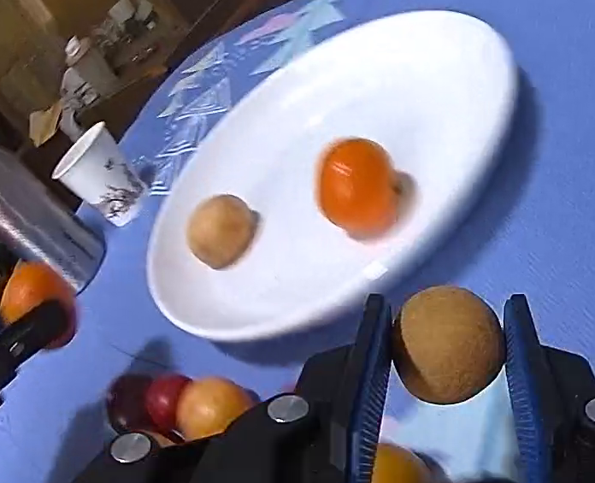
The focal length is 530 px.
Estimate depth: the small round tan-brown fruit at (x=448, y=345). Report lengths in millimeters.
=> 110
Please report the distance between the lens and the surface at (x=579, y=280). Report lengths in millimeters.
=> 189
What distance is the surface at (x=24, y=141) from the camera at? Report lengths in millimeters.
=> 1873
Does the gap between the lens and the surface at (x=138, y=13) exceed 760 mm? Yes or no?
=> Yes.
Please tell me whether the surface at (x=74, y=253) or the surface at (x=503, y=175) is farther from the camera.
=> surface at (x=74, y=253)
